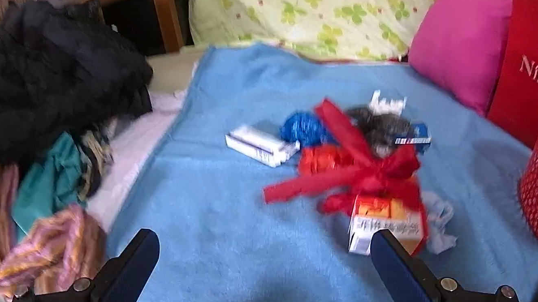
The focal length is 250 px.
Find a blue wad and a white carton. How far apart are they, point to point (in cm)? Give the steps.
Blue wad: at (304, 127), depth ≈ 37.6 cm
White carton: at (259, 143), depth ≈ 39.1 cm
Gap across the image ≈ 7.3 cm
Depth gap = 39.1 - 37.6 = 1.5 cm
Total distance = √(gap across the image² + depth gap²) = √(7.3² + 1.5²) = 7.5 cm
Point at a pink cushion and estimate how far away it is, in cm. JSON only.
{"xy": [458, 43], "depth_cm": 42.7}
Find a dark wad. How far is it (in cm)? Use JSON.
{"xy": [381, 124], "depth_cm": 34.2}
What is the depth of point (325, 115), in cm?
30.2
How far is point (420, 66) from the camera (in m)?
0.606
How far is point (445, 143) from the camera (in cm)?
35.7
